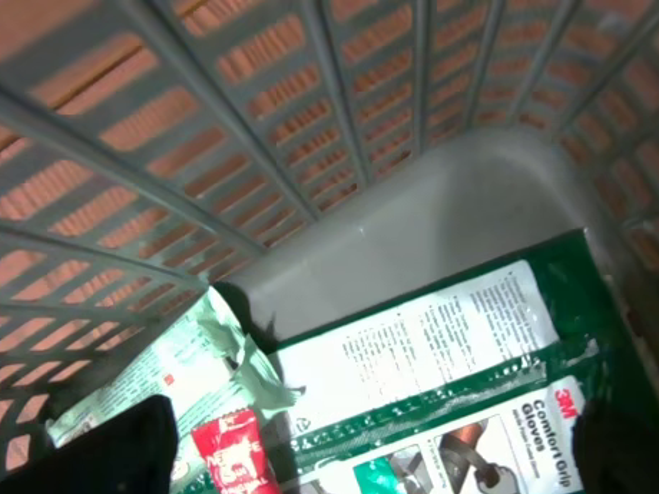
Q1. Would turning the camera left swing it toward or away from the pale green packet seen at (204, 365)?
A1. Toward

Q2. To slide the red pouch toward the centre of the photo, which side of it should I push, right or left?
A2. Left

